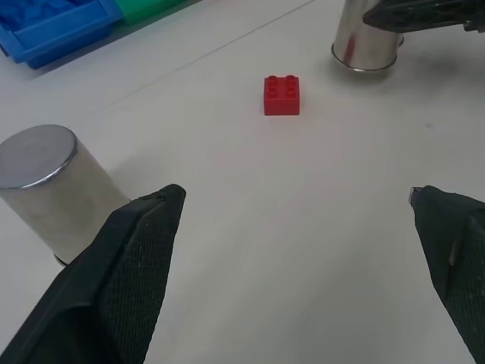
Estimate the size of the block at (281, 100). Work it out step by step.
True size ≈ 3.6 cm
Opposite edges: (281, 76), (281, 115)
Size in pixels = 115 − 76 = 39 px
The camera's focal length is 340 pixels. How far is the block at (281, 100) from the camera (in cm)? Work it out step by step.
Depth = focal length × true size ÷ size in pixels = 340 × 3.6 ÷ 39 = 31.4 cm
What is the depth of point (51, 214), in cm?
18.1
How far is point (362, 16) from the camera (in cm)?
27.0
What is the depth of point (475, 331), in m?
0.070
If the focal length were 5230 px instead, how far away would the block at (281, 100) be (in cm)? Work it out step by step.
Depth = focal length × true size ÷ size in pixels = 5230 × 3.6 ÷ 39 = 482.8 cm
